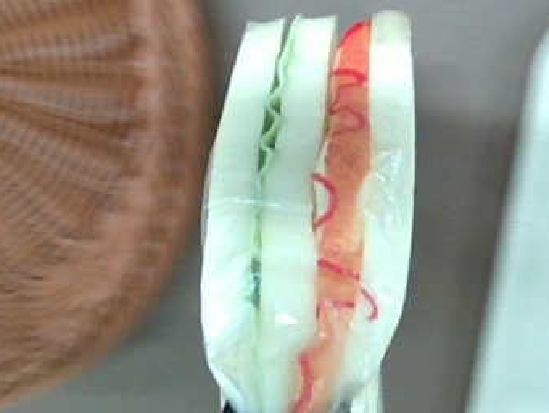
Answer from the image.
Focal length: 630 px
Tell me how far into the scene the spot at pixel 422,47 sits, measured from the camera.
From the lens, the spot at pixel 422,47 is about 26 centimetres away.
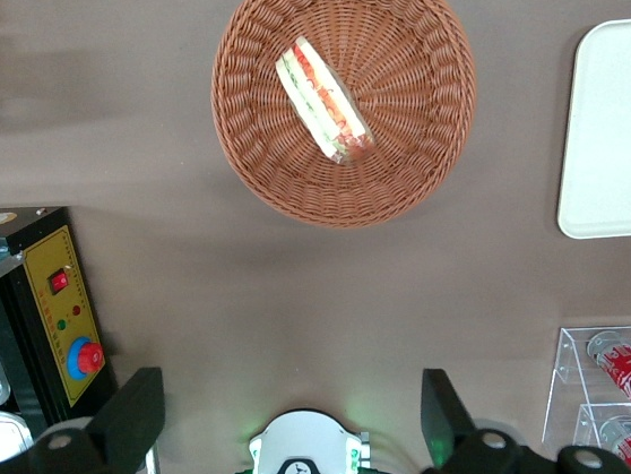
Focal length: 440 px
Tell me how far into the scene the spot at pixel 165,401 sits, measured from the camera.
From the lens, the spot at pixel 165,401 is about 73 centimetres away.
